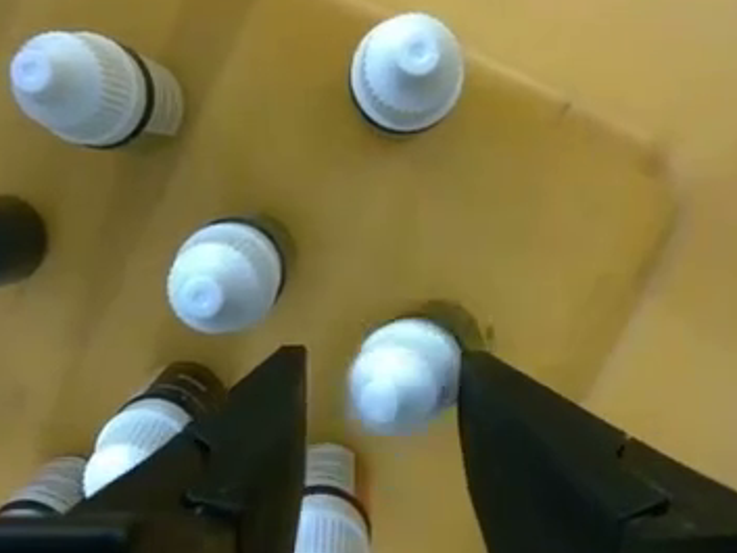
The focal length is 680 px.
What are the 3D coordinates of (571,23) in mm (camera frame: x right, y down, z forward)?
(41, -51, 137)

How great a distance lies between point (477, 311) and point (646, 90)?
0.057m

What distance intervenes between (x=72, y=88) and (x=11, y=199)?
50mm

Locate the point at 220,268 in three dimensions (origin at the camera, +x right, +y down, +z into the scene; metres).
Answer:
(-0.022, -0.001, 0.101)

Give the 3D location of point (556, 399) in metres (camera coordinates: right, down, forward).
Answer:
(0.024, 0.016, 0.087)

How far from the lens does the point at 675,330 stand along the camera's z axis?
147 mm

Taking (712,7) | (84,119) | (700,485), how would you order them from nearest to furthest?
(700,485) < (84,119) < (712,7)

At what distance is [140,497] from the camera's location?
0.202 ft

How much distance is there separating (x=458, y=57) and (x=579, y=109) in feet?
0.165

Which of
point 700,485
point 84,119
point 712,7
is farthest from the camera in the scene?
point 712,7

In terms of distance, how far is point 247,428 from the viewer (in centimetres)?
7.7

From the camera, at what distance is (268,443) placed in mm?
76

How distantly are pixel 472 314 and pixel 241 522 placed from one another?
89 mm

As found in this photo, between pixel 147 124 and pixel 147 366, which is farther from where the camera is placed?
pixel 147 366

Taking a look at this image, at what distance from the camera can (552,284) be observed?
14.5cm

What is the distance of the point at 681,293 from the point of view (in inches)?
5.72

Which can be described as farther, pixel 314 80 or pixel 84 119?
pixel 314 80

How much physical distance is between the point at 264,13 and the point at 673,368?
114 millimetres

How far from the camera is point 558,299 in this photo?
14.5cm

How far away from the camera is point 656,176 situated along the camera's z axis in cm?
14.1

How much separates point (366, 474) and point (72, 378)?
0.068 meters

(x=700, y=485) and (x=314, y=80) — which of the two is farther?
(x=314, y=80)

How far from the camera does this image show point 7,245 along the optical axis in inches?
4.87
